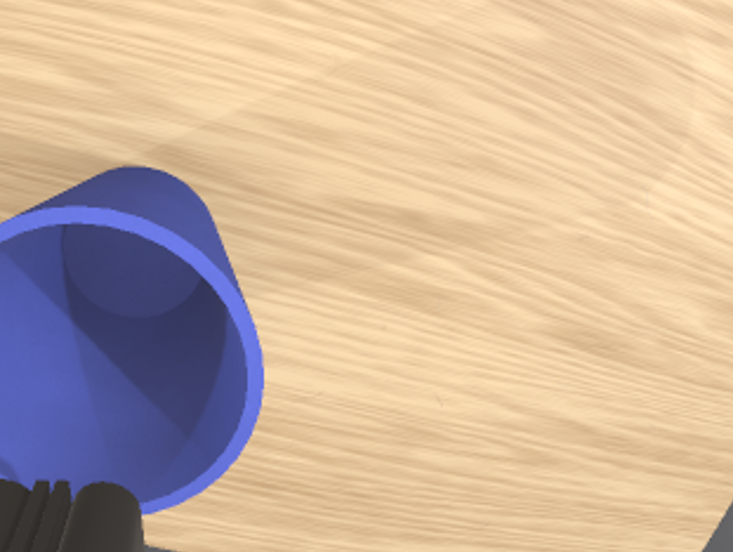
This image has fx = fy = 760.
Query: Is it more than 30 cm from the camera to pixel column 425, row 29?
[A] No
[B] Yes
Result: [A] No
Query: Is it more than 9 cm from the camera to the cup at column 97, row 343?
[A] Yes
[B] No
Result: [A] Yes
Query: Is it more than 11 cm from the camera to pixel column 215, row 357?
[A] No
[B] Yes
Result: [B] Yes
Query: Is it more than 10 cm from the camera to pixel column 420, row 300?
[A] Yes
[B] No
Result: [A] Yes
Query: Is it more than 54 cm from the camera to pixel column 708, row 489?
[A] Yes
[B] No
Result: [B] No
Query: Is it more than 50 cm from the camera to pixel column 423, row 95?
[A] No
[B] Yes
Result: [A] No
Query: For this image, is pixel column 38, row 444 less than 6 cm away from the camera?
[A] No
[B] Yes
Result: [A] No
